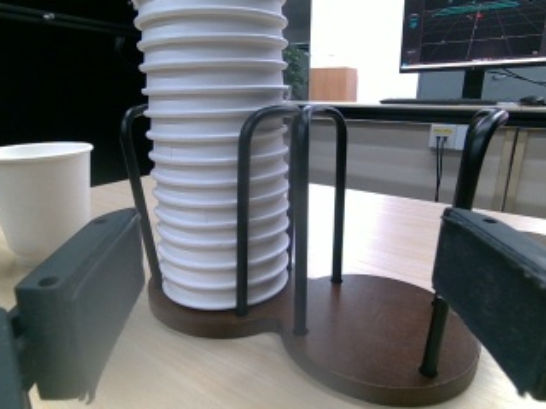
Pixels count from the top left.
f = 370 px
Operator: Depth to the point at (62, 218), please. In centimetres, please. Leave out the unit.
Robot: 29.5
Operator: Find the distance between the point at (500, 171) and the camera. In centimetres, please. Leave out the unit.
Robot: 129.2
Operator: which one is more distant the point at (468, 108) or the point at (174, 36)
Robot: point at (468, 108)
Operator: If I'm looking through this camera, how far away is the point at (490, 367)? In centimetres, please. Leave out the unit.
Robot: 19.2
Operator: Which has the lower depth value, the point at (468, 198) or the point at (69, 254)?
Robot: point at (69, 254)
